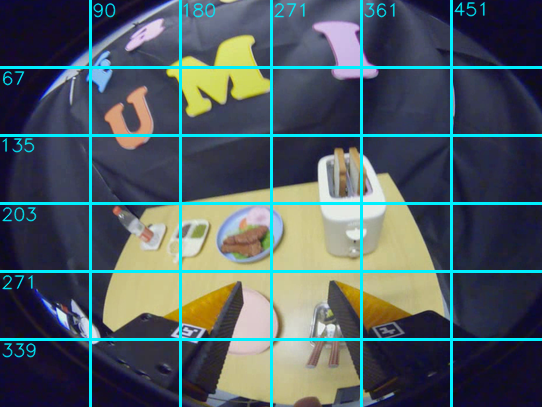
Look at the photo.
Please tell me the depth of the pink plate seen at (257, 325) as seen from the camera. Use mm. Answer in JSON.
{"answer_mm": 319}

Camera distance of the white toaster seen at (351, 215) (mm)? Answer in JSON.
{"answer_mm": 298}

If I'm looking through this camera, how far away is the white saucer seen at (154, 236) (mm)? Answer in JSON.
{"answer_mm": 624}

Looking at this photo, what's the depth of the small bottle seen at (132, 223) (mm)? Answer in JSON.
{"answer_mm": 541}

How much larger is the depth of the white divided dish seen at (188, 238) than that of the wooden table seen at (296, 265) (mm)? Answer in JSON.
{"answer_mm": 152}

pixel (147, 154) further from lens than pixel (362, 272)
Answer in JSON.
{"answer": true}

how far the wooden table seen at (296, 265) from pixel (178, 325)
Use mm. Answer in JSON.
{"answer_mm": 386}

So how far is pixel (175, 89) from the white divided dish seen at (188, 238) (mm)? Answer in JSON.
{"answer_mm": 656}

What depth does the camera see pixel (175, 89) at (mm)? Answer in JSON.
{"answer_mm": 526}

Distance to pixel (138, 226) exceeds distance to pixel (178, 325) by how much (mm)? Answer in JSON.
{"answer_mm": 494}

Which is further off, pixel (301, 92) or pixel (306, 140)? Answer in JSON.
{"answer": "pixel (306, 140)"}

